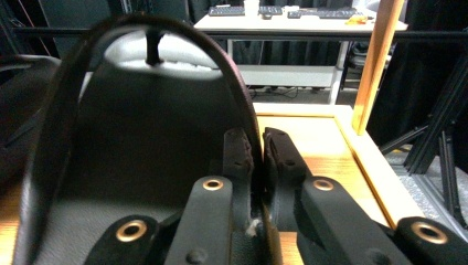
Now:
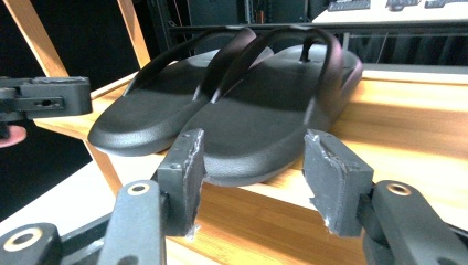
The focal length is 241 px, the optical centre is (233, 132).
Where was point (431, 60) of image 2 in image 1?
[299, 60]
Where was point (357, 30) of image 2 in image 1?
[237, 36]
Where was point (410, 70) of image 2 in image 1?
[285, 70]
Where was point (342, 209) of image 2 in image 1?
moved
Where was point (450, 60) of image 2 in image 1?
[312, 60]
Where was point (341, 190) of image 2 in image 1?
moved
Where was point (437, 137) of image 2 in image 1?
hidden
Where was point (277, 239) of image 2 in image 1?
out of view
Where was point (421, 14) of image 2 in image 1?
[285, 24]
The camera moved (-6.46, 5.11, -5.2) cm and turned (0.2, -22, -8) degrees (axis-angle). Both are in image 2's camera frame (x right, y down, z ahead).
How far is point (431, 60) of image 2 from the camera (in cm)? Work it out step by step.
Same point in image 1: (299, 60)
Lens distortion: small
With the camera's turn undone = (299, 60) rotated by (-0.2, 22, 8) degrees = (429, 65)
Parallax in y = 65 - 60 = 5 px, too small to triangulate
Depth by eye ~ 168.7 cm
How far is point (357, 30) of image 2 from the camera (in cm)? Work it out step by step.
Same point in image 1: (237, 36)
Lens distortion: small
With the camera's turn undone = (237, 36) rotated by (-0.2, 22, 8) degrees = (350, 36)
Parallax in x = 350 - 357 = -7 px, too small to triangulate
Depth by eye ~ 100.3 cm
